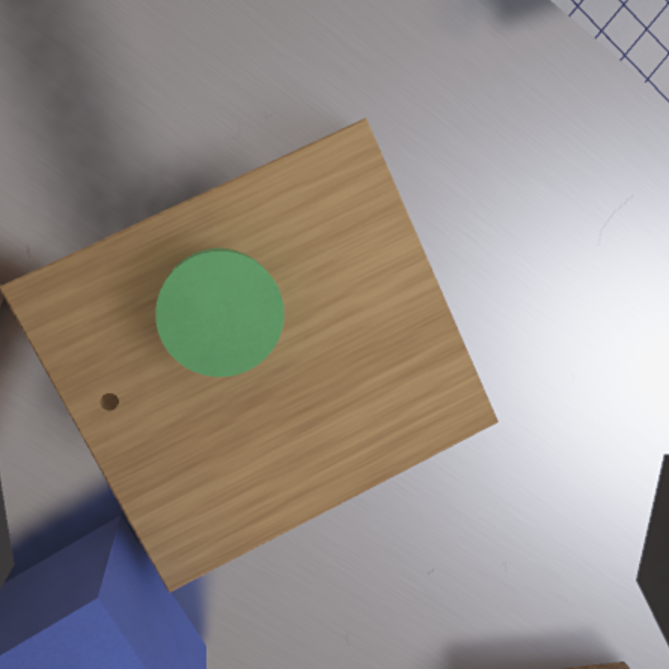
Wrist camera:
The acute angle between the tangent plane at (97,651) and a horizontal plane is 0°.
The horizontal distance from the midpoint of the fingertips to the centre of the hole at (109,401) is 0.039 m.
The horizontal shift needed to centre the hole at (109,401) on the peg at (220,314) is 0.032 m.
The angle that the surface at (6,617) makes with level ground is 90°.
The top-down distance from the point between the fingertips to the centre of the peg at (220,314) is 0.025 m.
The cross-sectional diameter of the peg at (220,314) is 0.027 m.
